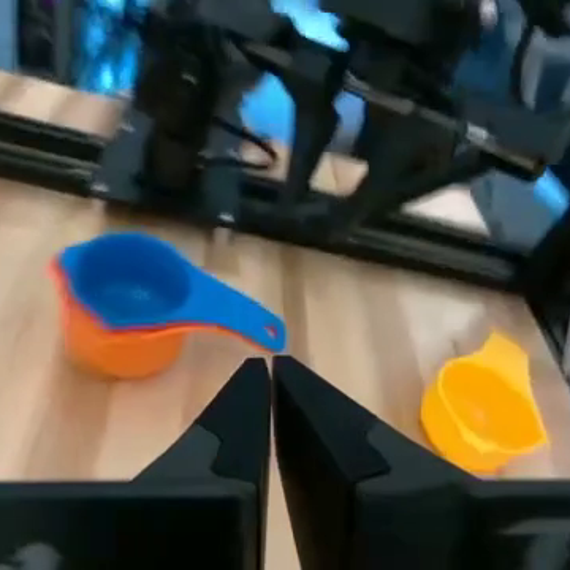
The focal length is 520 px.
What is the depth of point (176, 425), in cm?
30.5
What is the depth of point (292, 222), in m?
0.45
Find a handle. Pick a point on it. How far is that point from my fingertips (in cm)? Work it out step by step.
Where the fingertips would meet: pixel (269, 381), depth ≈ 11.0 cm
Handle: pixel (222, 309), depth ≈ 31.2 cm
Forward = object depth - fingertip depth = 31.2 - 11.0 = 20.2 cm
Right of the fingertips ≈ -0.9 cm
Down from the fingertips ≈ -0.8 cm
Straight-line distance = √(forward² + right² + down²) = √(20.2² + (-0.9)² + (-0.8)²) = 20.2 cm
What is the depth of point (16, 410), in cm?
28.4
